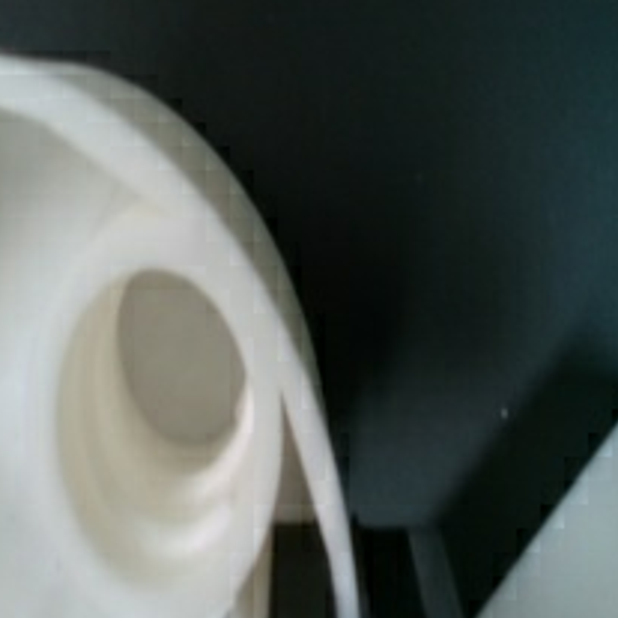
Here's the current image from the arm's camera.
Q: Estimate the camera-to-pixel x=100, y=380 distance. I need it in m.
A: roughly 0.104 m
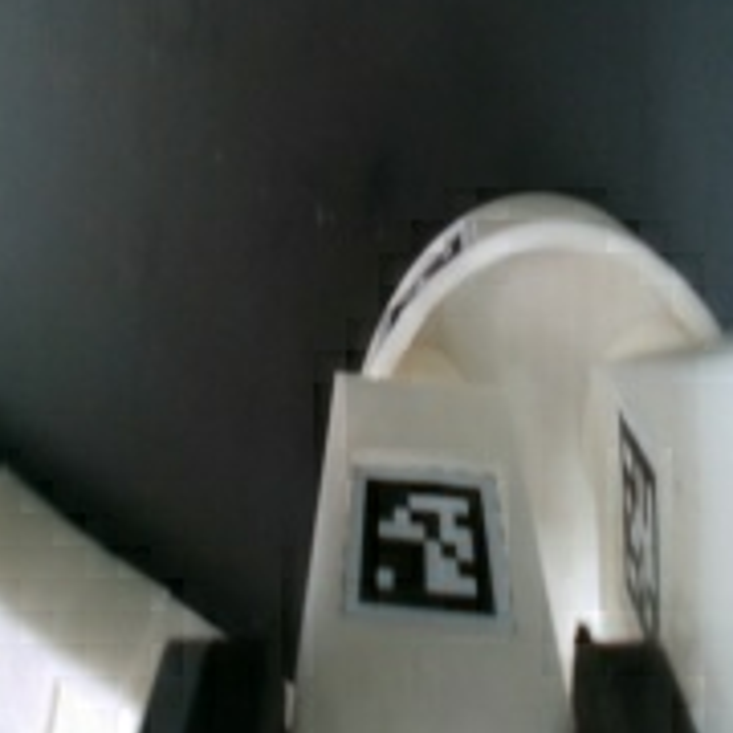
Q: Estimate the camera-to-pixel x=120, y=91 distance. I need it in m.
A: roughly 0.167 m
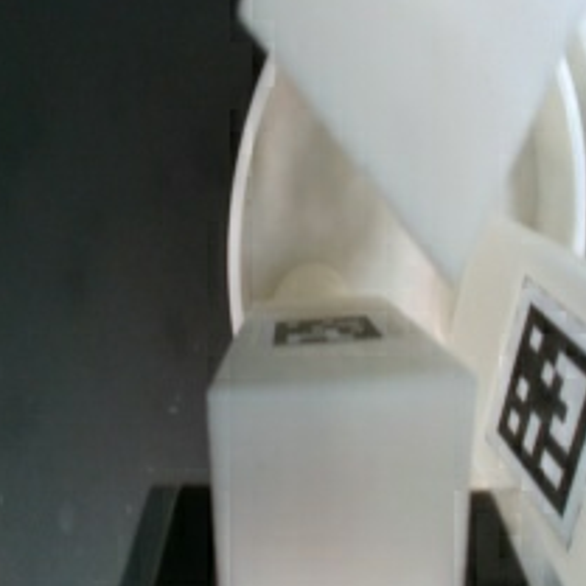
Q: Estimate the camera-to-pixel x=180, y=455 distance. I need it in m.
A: roughly 0.163 m
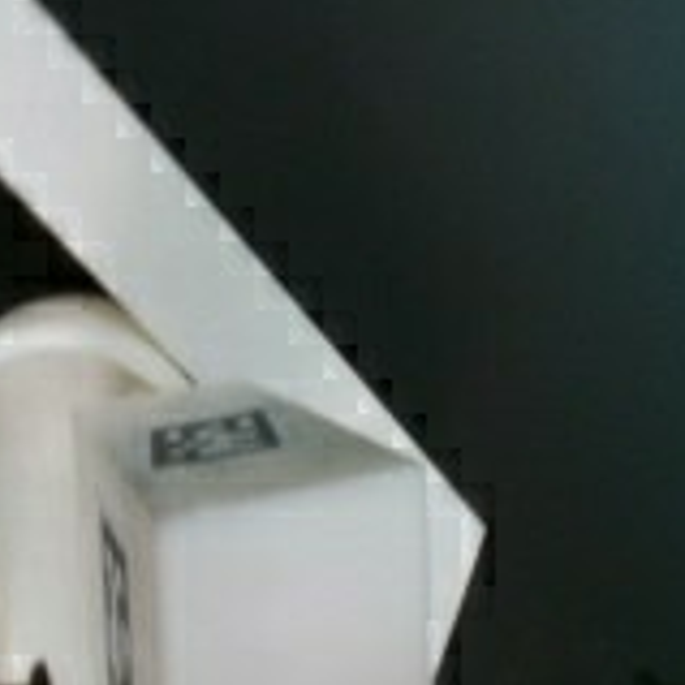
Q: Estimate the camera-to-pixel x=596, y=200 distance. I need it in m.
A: roughly 0.202 m
